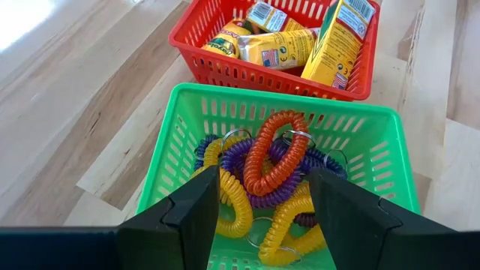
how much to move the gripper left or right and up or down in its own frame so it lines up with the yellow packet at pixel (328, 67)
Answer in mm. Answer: Right: 58 mm / up: 42 mm
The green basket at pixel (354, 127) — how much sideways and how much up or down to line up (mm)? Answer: Right: 72 mm / up: 1 mm
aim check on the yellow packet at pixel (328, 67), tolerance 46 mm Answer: No
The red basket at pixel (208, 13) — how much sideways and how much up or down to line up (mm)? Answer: Left: 41 mm / up: 86 mm
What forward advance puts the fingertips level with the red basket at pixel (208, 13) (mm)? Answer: Approx. 154 mm
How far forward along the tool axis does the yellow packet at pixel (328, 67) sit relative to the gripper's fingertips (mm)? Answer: Approx. 101 mm
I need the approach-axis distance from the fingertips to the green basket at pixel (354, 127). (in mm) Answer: Approx. 72 mm
